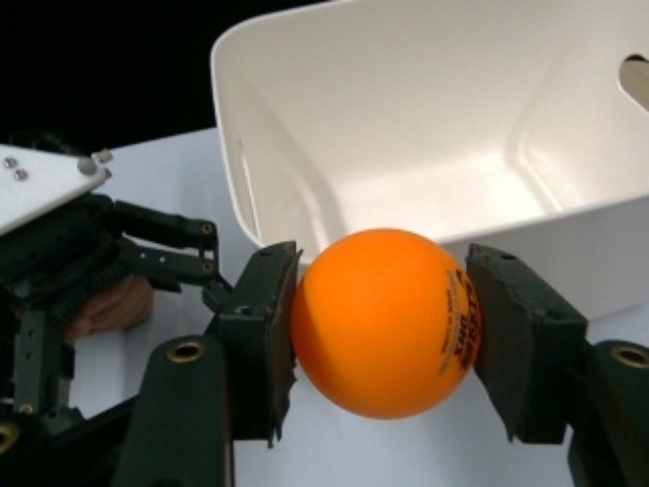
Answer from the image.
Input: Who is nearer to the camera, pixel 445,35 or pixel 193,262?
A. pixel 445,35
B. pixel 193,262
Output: B
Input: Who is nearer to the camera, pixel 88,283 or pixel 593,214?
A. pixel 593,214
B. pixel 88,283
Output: A
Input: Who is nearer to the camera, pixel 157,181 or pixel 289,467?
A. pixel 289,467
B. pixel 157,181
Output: A
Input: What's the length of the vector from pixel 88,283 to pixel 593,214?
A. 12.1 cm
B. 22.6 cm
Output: B
